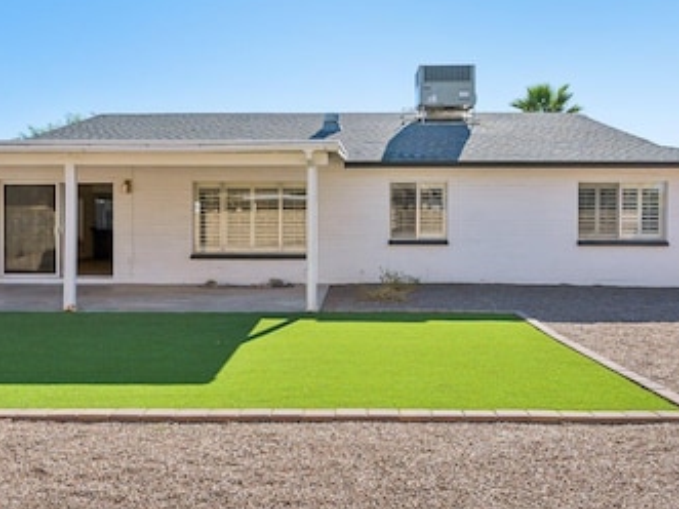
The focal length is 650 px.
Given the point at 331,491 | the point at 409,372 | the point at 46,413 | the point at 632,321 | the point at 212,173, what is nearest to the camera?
the point at 331,491

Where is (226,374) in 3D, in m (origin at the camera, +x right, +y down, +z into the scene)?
(-1.10, 1.17, 6.43)

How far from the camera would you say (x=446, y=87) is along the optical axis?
17.0 metres

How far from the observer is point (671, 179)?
45.6 feet

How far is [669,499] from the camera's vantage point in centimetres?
363

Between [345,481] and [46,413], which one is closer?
[345,481]

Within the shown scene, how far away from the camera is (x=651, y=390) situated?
5805 millimetres

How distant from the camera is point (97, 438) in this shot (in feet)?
15.1

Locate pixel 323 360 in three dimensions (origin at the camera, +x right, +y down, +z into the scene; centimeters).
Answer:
(-18, 114, 713)

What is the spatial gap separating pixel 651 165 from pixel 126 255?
11400mm

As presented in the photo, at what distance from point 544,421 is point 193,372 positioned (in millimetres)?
3368

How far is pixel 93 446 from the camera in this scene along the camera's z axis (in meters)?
4.45

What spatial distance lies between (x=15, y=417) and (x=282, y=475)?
7.76 ft

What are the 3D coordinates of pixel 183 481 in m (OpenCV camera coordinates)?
(-0.91, 1.32, 3.88)

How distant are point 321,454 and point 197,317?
606 centimetres

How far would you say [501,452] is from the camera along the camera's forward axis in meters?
4.34

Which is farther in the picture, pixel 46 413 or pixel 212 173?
pixel 212 173

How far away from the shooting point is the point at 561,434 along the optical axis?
185 inches

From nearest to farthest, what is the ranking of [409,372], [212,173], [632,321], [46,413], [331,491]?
[331,491] → [46,413] → [409,372] → [632,321] → [212,173]

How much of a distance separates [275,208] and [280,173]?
76 cm

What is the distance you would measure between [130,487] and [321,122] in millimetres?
14140

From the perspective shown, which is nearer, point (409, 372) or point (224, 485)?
point (224, 485)

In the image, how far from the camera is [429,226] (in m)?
14.3
